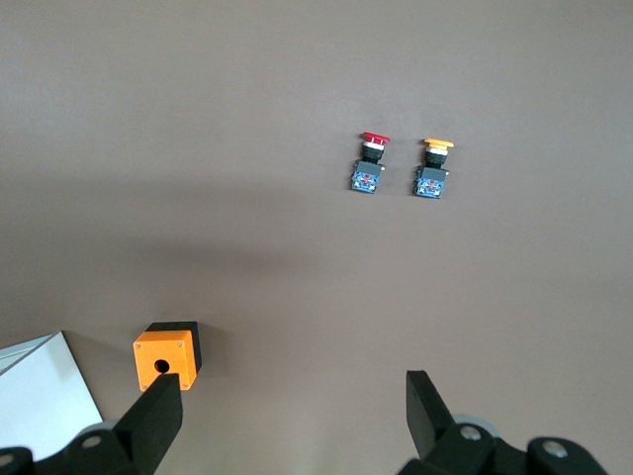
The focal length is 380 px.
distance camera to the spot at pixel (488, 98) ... 517mm
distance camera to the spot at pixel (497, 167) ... 538mm
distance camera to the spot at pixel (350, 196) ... 547mm
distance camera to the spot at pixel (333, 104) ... 519mm
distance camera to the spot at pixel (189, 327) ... 580mm
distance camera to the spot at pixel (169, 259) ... 568mm
